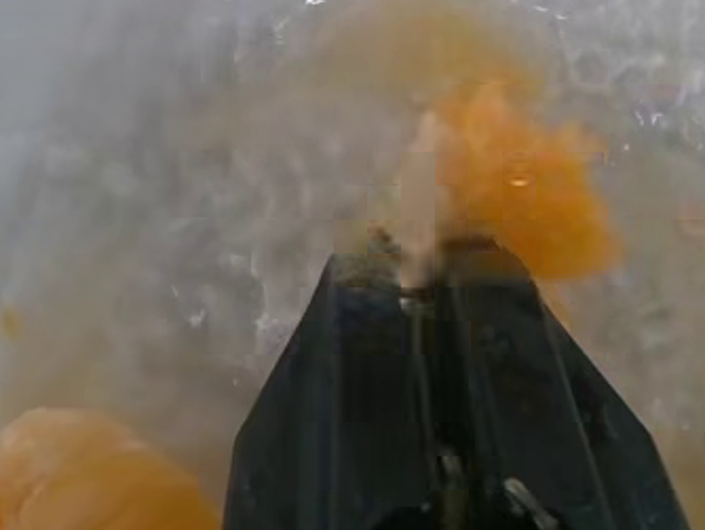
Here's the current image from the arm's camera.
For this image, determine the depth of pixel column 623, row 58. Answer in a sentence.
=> Pixel column 623, row 58 is at a depth of 13.2 centimetres.
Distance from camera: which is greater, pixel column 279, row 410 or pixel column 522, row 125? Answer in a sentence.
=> Between pixel column 279, row 410 and pixel column 522, row 125, the object deeper in the scene is pixel column 522, row 125.
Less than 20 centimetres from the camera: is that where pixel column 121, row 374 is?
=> yes
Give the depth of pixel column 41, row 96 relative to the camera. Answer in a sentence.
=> Pixel column 41, row 96 is at a depth of 11.8 centimetres.
